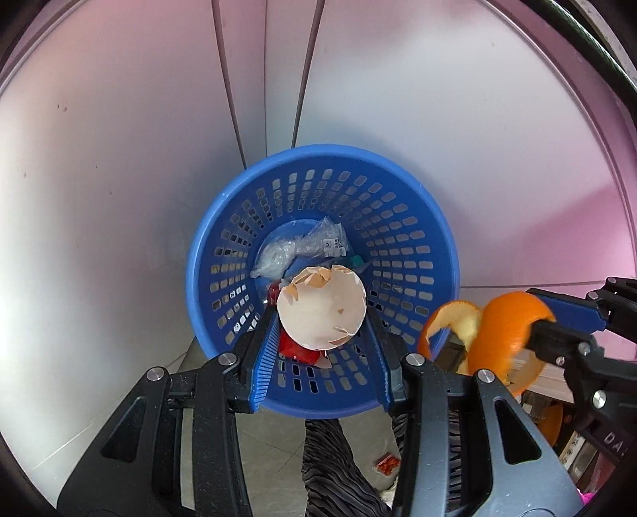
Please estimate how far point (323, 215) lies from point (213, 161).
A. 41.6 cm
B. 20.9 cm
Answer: B. 20.9 cm
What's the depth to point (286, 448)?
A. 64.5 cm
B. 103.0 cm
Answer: A. 64.5 cm
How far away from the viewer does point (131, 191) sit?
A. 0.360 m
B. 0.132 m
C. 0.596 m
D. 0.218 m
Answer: B. 0.132 m
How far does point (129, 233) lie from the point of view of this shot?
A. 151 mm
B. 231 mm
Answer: A. 151 mm
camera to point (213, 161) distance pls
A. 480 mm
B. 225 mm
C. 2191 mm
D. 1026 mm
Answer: B. 225 mm
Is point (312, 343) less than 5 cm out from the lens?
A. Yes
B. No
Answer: B. No
